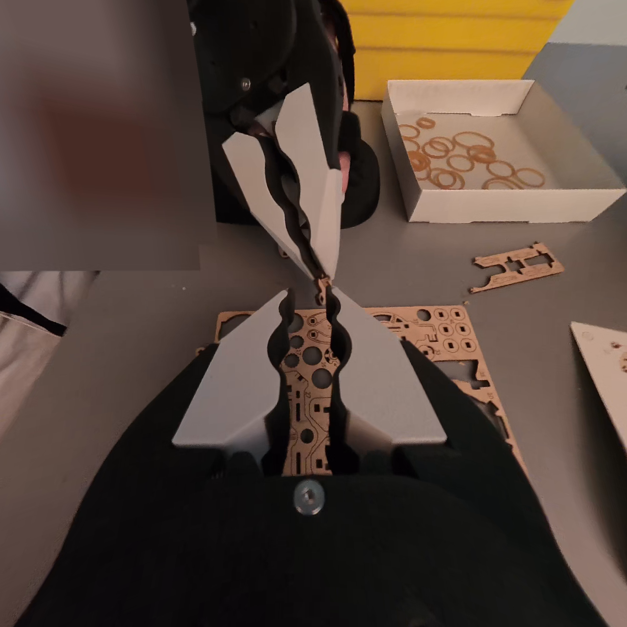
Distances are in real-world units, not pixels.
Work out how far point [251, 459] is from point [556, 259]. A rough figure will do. 11 inches.
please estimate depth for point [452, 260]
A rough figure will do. 9 inches.
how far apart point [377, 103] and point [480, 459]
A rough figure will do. 16 inches.
